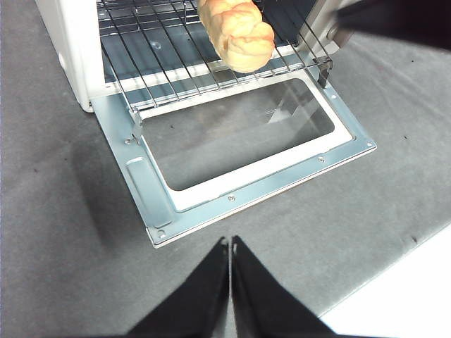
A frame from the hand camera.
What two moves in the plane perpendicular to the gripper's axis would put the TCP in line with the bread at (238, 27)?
right by 6 millimetres and up by 90 millimetres
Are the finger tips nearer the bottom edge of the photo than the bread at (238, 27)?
yes
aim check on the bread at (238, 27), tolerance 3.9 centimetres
no
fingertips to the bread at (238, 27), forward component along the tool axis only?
approx. 227 millimetres
